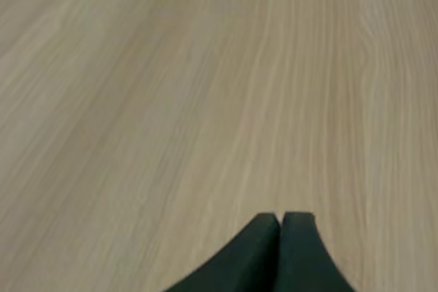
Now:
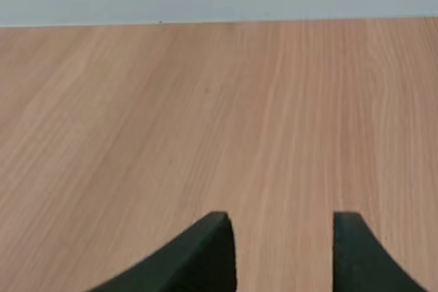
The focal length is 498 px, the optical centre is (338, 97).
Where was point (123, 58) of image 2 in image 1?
[102, 17]
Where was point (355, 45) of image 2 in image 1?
[347, 15]
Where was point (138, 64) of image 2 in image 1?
[118, 25]
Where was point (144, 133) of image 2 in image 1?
[121, 99]
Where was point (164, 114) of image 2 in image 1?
[143, 79]
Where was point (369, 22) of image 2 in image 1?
out of view
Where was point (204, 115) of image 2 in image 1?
[185, 83]
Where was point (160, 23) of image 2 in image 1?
out of view
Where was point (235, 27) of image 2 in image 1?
out of view
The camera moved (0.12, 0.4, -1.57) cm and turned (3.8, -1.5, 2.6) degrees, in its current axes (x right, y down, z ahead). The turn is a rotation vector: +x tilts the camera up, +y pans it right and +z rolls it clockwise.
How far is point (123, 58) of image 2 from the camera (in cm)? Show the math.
In image 1: (102, 17)
Lens distortion: small
Corrected for the turn = (102, 17) rotated by (-3.8, 1.5, -2.6) degrees = (117, 62)
Disparity in x = 117 - 123 = -6 px, too small to triangulate
Depth by eye: about 44.1 cm
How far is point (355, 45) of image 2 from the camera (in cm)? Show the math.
In image 1: (347, 15)
Lens distortion: small
Corrected for the turn = (347, 15) rotated by (-3.8, 1.5, -2.6) degrees = (357, 48)
Disparity in y = 48 - 45 = 3 px, too small to triangulate
Depth by eye: about 44.9 cm
